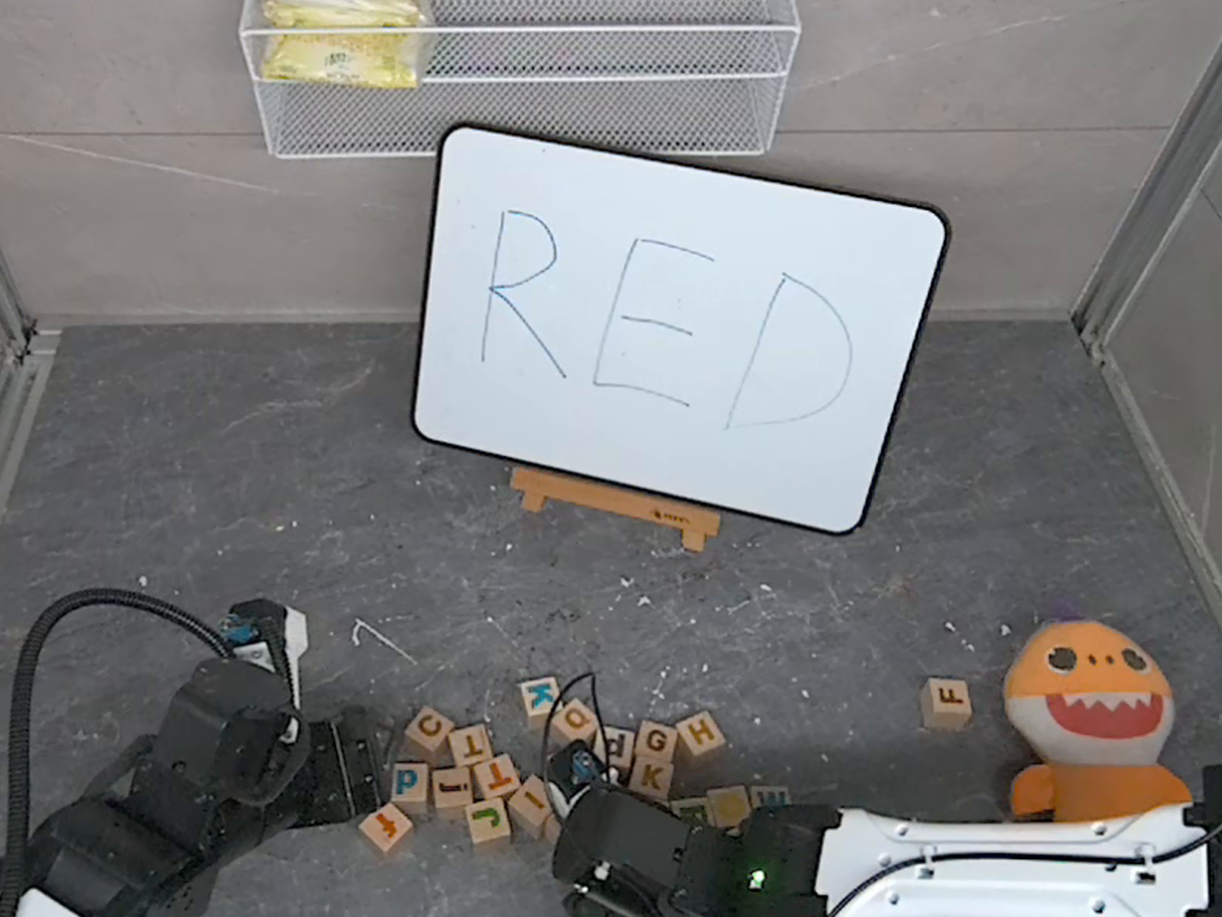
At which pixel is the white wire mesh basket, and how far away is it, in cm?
(368, 49), 88.8 cm
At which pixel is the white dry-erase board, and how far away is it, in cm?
(601, 315), 98.1 cm
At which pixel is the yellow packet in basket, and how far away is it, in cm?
(344, 31), 88.8 cm
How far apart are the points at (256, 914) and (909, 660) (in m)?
0.576
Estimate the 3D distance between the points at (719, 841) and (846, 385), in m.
0.436
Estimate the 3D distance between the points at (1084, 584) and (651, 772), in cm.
45.8
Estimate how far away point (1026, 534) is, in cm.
106.4
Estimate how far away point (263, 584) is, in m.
1.032
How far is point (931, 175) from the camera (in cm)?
112.4
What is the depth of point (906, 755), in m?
0.929
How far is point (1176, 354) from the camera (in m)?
1.166
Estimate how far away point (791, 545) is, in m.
1.054
